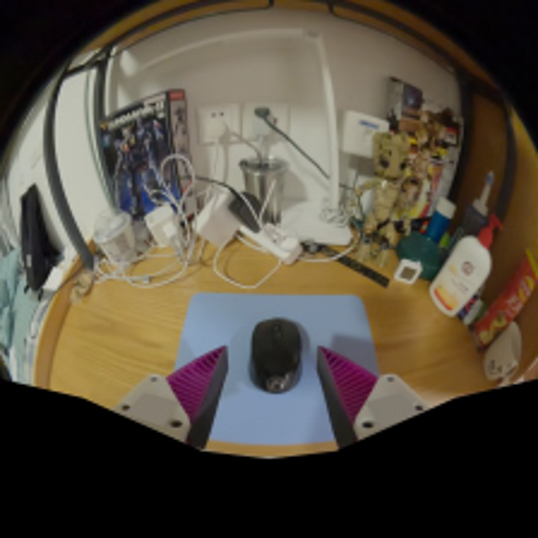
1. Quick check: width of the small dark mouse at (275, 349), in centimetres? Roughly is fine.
5 centimetres
